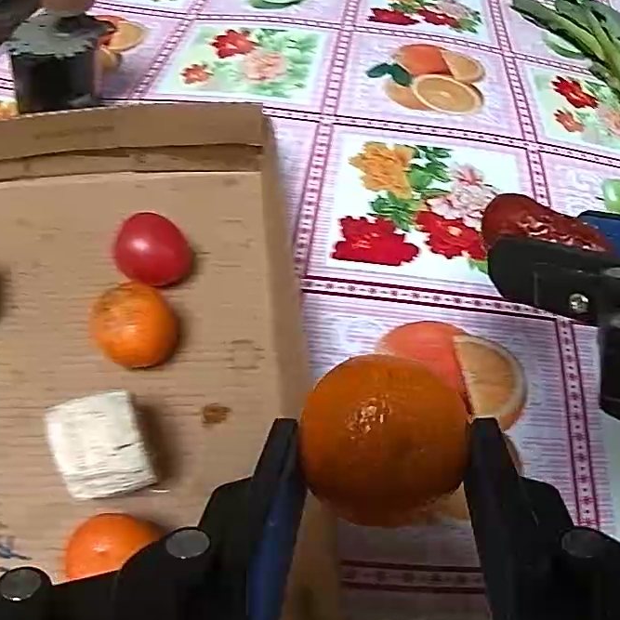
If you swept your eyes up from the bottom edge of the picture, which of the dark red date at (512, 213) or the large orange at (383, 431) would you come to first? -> the large orange
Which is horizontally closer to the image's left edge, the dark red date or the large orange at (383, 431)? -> the large orange
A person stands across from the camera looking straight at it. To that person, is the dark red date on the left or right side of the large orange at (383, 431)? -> left
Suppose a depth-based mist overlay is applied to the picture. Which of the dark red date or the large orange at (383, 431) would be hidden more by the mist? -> the dark red date
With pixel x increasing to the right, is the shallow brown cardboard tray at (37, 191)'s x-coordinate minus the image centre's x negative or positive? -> negative
